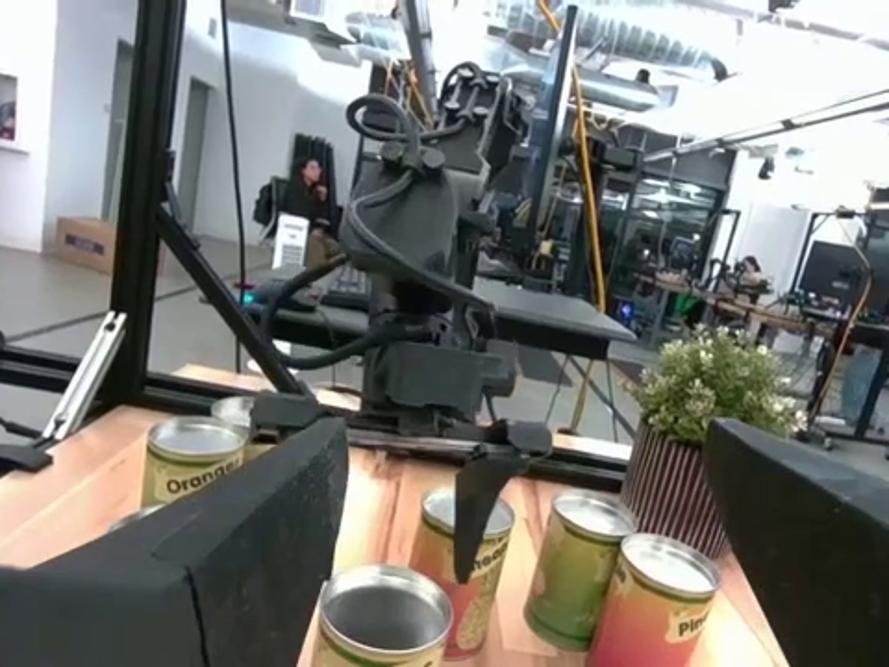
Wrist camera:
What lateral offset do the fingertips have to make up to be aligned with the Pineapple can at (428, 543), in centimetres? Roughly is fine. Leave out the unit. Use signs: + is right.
-5

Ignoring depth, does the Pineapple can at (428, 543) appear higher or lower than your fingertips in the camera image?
lower

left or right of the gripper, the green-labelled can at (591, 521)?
right

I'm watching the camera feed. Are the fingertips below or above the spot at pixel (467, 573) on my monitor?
above

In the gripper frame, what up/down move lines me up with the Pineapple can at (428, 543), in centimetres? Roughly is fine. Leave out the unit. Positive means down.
22

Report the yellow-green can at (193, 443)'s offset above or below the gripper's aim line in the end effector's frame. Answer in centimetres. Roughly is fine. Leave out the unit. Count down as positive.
17

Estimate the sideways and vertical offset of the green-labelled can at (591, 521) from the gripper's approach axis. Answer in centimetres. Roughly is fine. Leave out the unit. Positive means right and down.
[7, 23]

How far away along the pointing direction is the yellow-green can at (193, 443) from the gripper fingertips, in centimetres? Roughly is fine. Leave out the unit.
27

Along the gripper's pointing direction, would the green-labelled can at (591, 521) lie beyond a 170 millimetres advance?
yes

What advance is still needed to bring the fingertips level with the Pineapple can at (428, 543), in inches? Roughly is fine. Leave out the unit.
9

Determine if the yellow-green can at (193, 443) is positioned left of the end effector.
yes

